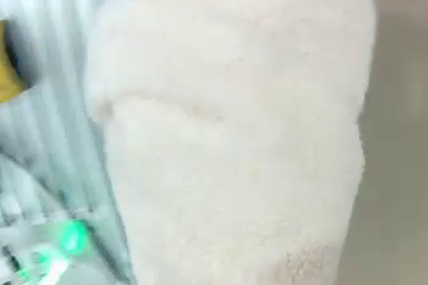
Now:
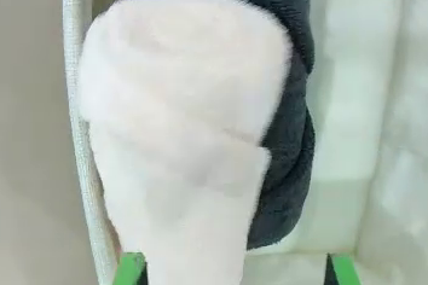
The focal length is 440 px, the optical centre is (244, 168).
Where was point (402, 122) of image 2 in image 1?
out of view
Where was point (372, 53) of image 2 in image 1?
out of view
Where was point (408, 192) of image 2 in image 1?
out of view
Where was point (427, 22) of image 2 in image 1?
out of view
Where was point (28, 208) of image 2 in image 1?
out of view
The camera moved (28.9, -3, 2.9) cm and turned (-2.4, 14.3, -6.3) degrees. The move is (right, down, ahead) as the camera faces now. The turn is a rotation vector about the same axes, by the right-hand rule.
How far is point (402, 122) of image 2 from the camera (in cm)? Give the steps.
Same point in image 1: out of view, so can't triangulate
Estimated depth ≈ 30.2 cm
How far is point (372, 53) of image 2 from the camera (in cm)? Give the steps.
Same point in image 1: out of view, so can't triangulate
Estimated depth ≈ 29.3 cm
